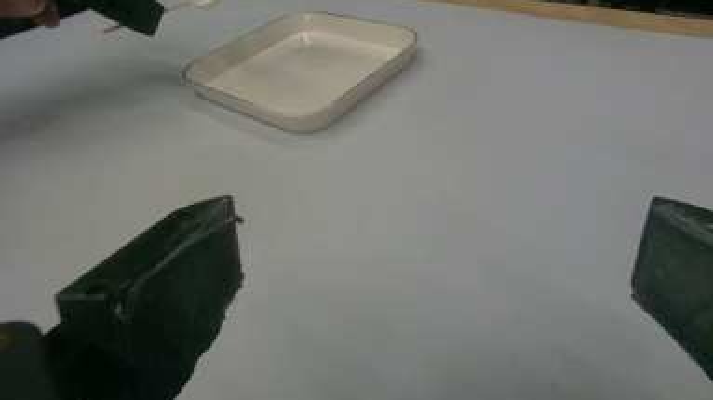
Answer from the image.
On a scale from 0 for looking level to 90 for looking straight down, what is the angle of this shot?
44 degrees
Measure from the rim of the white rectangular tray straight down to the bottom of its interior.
0.7 inches
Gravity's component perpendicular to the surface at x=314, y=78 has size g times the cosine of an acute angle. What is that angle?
1 degree
